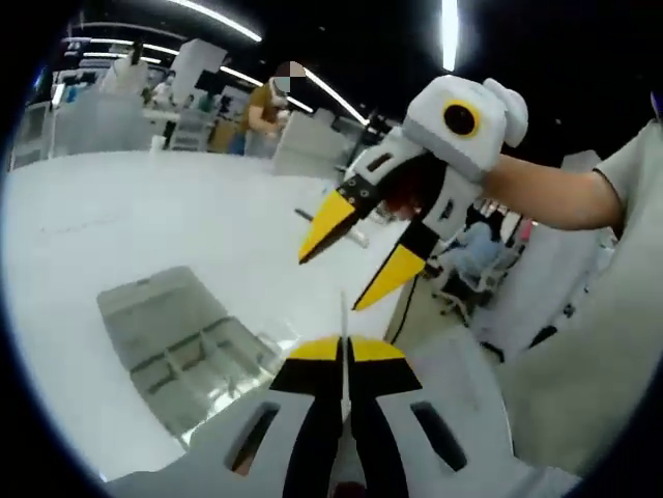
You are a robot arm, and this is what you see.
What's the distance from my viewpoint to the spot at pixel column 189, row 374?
Roughly 17.7 cm from the viewpoint.
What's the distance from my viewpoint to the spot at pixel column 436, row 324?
Roughly 208.7 cm from the viewpoint.
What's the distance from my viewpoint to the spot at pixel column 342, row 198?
Roughly 13.8 cm from the viewpoint.
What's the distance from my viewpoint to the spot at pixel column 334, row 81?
Roughly 396.4 cm from the viewpoint.
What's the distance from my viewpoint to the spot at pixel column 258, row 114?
Roughly 123.8 cm from the viewpoint.
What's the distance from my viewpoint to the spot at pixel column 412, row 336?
Roughly 175.1 cm from the viewpoint.
